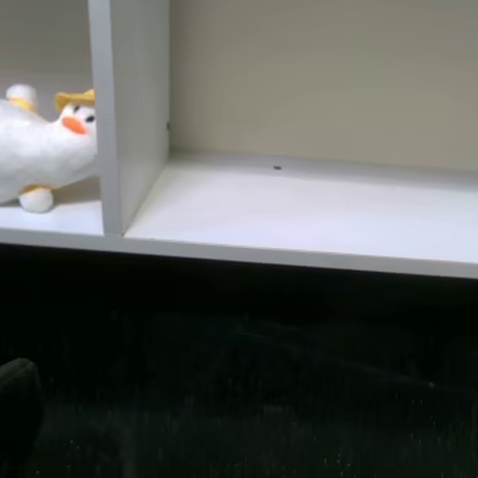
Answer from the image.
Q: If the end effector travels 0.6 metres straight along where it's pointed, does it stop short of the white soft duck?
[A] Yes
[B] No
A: B
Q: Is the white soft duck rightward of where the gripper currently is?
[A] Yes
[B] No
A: B
